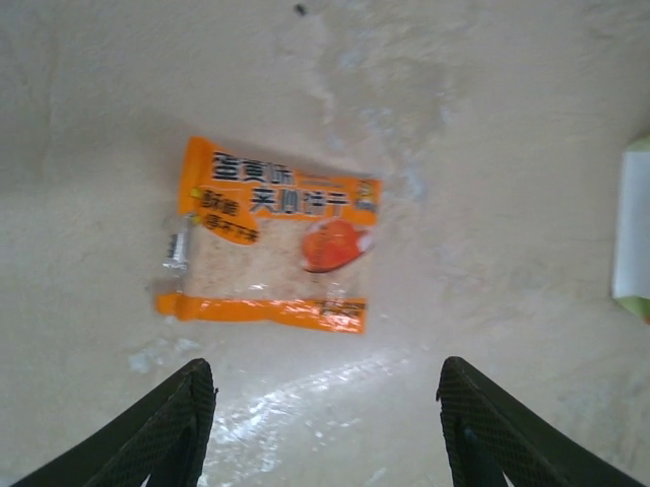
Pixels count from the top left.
The real-world width of the packet at (274, 242) is close to 8.9 centimeters.
The camera's distance to the packet at (274, 242) comes out to 17.2 centimeters.
